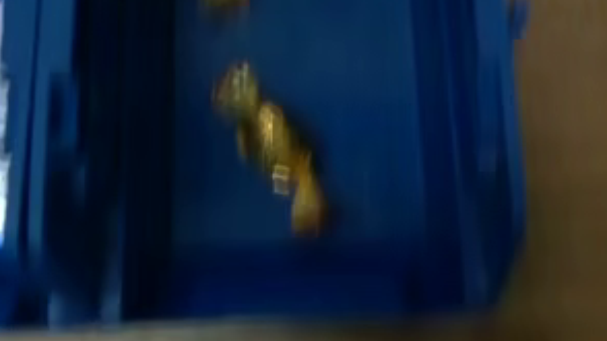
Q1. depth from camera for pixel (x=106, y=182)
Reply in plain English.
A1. Approximately 166 millimetres.

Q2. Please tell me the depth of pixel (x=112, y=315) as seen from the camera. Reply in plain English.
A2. Depth: 169 millimetres.

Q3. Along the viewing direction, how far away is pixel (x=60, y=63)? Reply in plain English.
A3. Somewhere near 144 millimetres.

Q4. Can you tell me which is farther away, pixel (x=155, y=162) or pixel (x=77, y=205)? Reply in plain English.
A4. Pixel (x=155, y=162) sits farther back.

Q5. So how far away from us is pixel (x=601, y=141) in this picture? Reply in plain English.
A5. I'd estimate 220 millimetres.

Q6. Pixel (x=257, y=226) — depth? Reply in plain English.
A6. 214 millimetres from the camera.

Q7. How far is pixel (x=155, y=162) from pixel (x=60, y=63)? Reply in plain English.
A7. Somewhere around 60 millimetres.

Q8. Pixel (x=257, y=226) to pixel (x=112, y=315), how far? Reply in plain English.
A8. It's about 58 millimetres.

